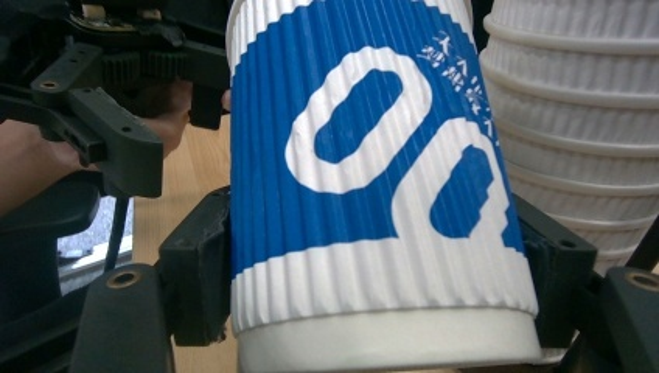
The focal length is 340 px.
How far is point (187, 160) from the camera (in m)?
0.399
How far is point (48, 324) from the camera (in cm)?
28.4
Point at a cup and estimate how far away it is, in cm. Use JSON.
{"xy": [373, 193], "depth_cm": 5.8}
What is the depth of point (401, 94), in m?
0.063
